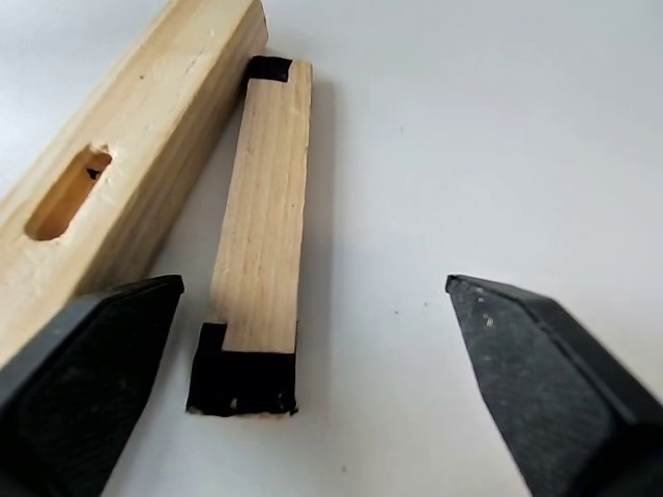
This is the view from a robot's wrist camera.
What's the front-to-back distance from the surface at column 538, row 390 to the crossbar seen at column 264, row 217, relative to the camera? 1.5 in
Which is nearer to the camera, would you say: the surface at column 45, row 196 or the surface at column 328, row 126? The surface at column 45, row 196
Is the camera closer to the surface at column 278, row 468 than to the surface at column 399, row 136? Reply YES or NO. YES
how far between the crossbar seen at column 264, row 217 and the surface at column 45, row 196 2.3 in
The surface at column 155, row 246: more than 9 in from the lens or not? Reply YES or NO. NO
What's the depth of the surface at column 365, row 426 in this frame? 3.5 in
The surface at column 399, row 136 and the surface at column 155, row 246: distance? 4.1 in
